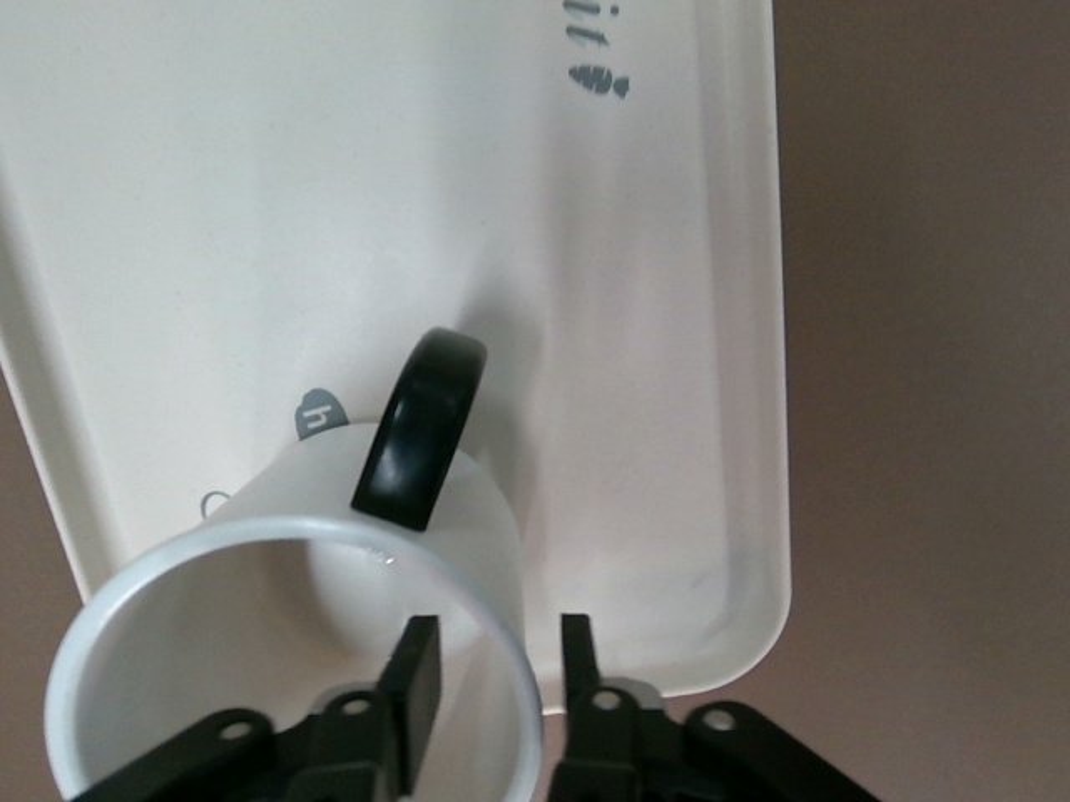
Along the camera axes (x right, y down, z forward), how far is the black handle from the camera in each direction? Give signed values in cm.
(-2.3, 0.2, 12.9)
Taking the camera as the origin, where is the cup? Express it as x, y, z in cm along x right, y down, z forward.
(-8.3, 6.2, 20.6)
